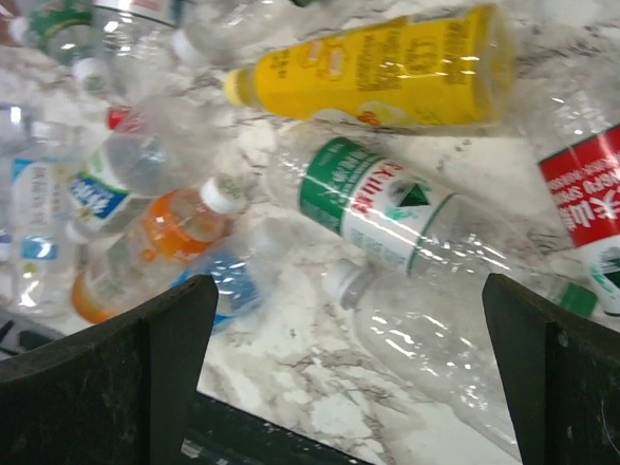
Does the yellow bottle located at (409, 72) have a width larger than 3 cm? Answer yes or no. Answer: Yes
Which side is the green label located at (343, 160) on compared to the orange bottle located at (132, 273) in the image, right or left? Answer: right
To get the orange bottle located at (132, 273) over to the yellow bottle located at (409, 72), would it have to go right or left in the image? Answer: right
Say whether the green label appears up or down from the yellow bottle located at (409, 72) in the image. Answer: down
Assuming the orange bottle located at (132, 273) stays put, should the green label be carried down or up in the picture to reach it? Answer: down
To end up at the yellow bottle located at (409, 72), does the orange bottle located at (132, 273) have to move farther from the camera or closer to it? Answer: closer
